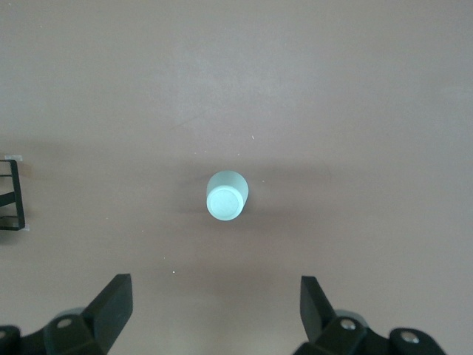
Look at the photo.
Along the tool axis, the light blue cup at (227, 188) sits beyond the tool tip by 273 mm.
